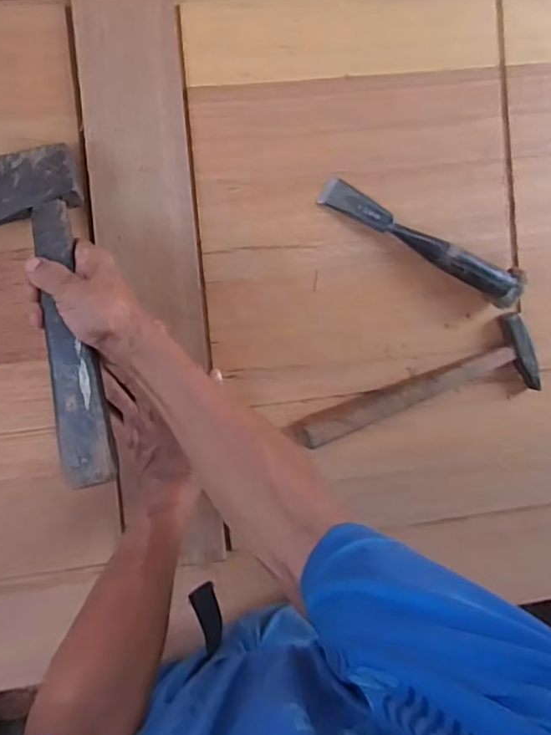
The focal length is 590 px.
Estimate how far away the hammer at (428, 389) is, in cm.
65.3
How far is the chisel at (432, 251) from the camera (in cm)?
64.6
